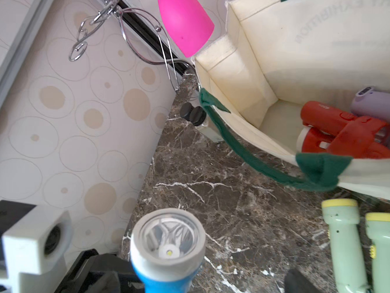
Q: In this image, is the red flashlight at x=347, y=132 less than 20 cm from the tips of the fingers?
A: No.
